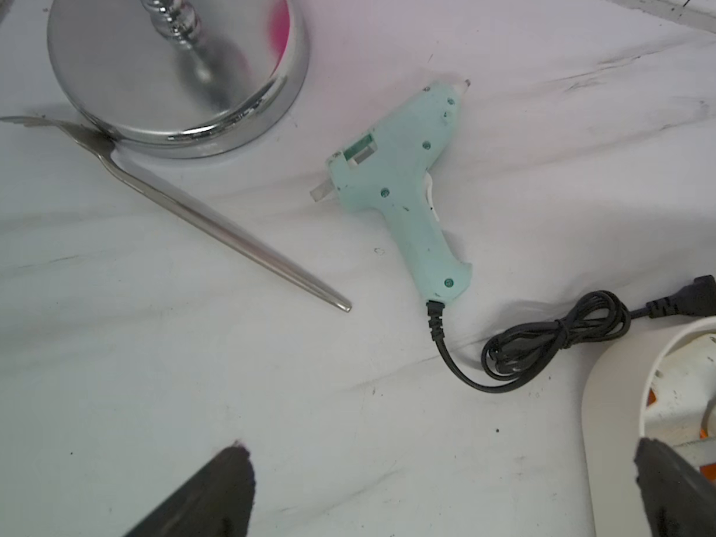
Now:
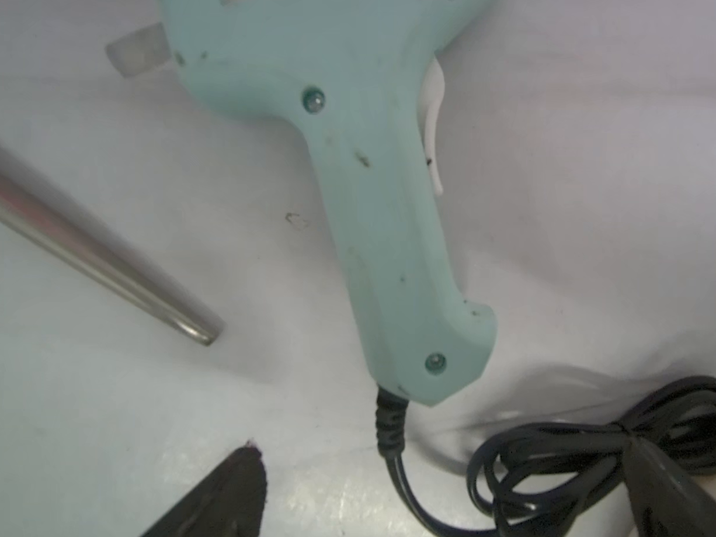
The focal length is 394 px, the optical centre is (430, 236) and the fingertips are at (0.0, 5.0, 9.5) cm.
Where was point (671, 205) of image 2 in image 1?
[552, 211]
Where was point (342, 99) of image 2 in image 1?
[395, 190]
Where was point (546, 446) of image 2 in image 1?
[517, 334]
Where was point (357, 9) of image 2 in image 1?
[396, 158]
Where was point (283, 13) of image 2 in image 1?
[370, 167]
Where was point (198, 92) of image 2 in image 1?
[343, 200]
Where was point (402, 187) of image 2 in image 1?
[422, 216]
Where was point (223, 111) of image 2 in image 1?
[350, 210]
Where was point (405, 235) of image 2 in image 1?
[425, 231]
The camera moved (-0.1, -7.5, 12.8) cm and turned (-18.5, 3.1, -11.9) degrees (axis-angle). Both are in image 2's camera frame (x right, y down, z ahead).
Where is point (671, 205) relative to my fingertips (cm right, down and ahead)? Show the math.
Same point in image 1: (552, 211)
Lens distortion: small
Corrected for the turn = (552, 211) rotated by (18.5, -3.1, 11.9) degrees = (552, 104)
Parallax in x = 552 - 671 = -119 px
Pixels from centre = 552 - 430 = 122 px
Depth = (focal length * move right - pixels from centre * move ahead) / parallax = (394 * (-0.1) - 122 * 12.8) / (-119) = (-39.4 - 1561.6) / (-119) = -1601 / (-119) = 13.5 cm
Right of the camera = (x - centre x) * depth / focal length = (671 - 430) * 13.5 / 394 = 8.3 cm
Down from the camera = (y - centre y) * depth / focal length = (205 - 236) * 13.5 / 394 = -1.1 cm
From the fingertips = (right, down, depth) - fingertips = (8.3, -1.1, 13.5) - (0.0, 5.0, 9.5) = (8.3, -6.1, 4.0) cm
Would the fingertips close on that exact spot? no
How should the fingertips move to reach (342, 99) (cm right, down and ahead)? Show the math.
Same point in image 1: (395, 190)
Lens distortion: small
Corrected for the turn = (395, 190) rotated by (18.5, -3.1, 11.9) degrees = (394, 42)
Parallax in y = 42 - 99 = -57 px
Pixels from centre = 42 - 236 = -194 px
Depth = (focal length * move down - pixels from centre * move ahead) / parallax = (394 * (-7.5) - (-194) * 12.8) / (-57) = (-2955 - (-2483.2)) / (-57) = -471.8 / (-57) = 8.3 cm
Right of the camera ≈ -1.9 cm
Down from the camera ≈ -2.7 cm
From the fingertips = (right, down, depth) - fingertips = (-1.9, -2.7, 8.3) - (0.0, 5.0, 9.5) = (-1.9, -7.7, -1.2) cm
Would the fingertips close on that exact spot? no
